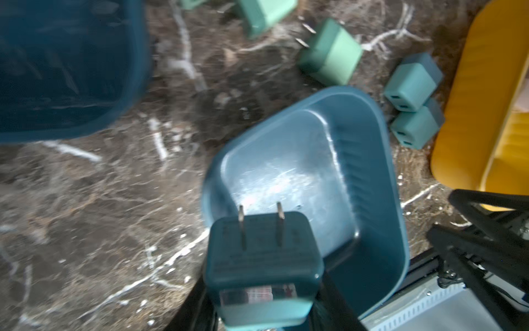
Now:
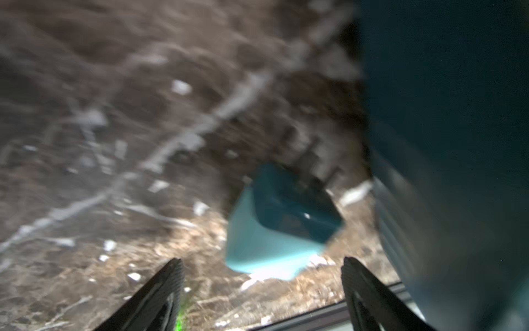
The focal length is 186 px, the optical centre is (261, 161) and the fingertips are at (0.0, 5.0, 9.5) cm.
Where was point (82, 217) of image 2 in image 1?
[136, 288]
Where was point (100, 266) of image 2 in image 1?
[135, 316]
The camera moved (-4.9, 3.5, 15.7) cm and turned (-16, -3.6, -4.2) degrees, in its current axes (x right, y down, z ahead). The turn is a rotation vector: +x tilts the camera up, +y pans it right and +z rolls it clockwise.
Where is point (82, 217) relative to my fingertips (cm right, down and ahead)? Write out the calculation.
Match in image 1: (136, 288)
Lens distortion: small
Without the rotation = (136, 288) rotated by (16, 3.6, 4.2) degrees = (160, 212)
Parallax in x = 160 − 82 = 78 px
Pixels from centre = 160 − 261 = -101 px
Depth = (focal length × move right − pixels from centre × move ahead) / parallax = (186 × (-4.9) − (-101) × 15.7) / 78 = (-911.4 − (-1585.7)) / 78 = 674.3 / 78 = 8.6 cm
Right of the camera ≈ -8.3 cm
Down from the camera ≈ 2.4 cm
From the fingertips = (right, down, depth) − fingertips = (-8.3, 2.4, 8.6) − (0.0, 5.0, 9.5) = (-8.3, -2.6, -0.9) cm
Between the fingers? no
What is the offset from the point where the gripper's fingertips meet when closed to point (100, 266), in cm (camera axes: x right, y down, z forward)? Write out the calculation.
Match in image 1: (135, 316)
Lens distortion: small
Without the rotation = (135, 316) rotated by (16, 3.6, 4.2) degrees = (162, 232)
Parallax in x = 162 − 100 = 62 px
Pixels from centre = 162 − 261 = -99 px
Depth = (focal length × move right − pixels from centre × move ahead) / parallax = (186 × (-4.9) − (-99) × 15.7) / 62 = (-911.4 − (-1554.3)) / 62 = 642.9 / 62 = 10.4 cm
Right of the camera ≈ -9.0 cm
Down from the camera ≈ 5.6 cm
From the fingertips = (right, down, depth) − fingertips = (-9.0, 5.6, 10.4) − (0.0, 5.0, 9.5) = (-9.0, 0.6, 0.9) cm
Between the fingers? no
